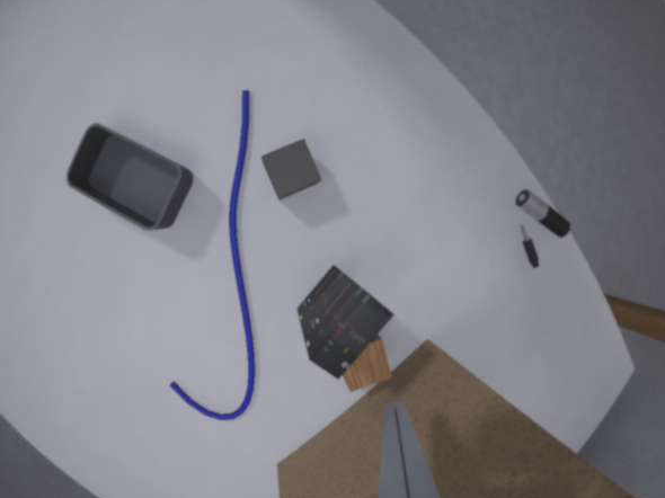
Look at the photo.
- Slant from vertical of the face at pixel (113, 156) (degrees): 90
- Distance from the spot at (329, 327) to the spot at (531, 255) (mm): 233
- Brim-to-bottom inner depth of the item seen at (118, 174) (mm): 32
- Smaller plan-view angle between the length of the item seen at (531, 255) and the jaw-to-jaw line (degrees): 62
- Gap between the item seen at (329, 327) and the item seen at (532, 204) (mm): 174
